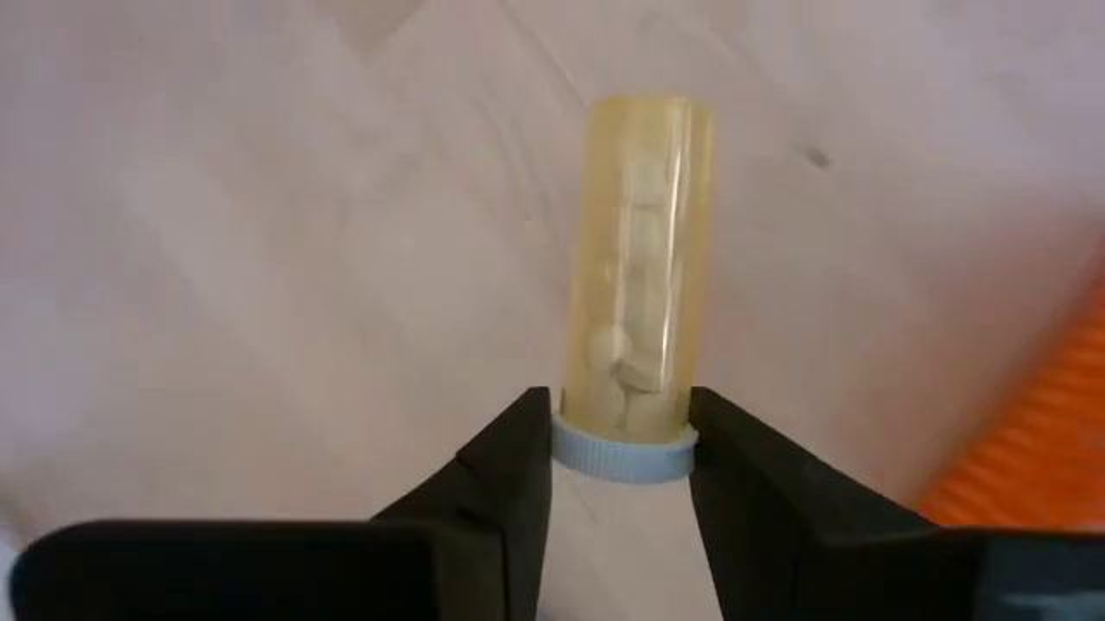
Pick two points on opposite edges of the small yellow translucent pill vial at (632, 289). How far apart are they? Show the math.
Actual span ≈ 6.9 cm
Endpoints: (621, 482), (645, 94)
Apparent span = √((645 - 621)² + (482 - 94)²) = 389 px
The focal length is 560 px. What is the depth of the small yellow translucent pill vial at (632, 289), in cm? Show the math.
Depth = focal length × actual span / apparent span = 560 × 6.9 / 389 = 9.9 cm
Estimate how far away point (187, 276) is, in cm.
19.1
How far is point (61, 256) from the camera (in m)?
0.194
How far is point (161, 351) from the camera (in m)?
0.194
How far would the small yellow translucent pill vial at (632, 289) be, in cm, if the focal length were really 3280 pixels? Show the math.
Depth = focal length × actual span / apparent span = 3280 × 6.9 / 389 = 58.2 cm
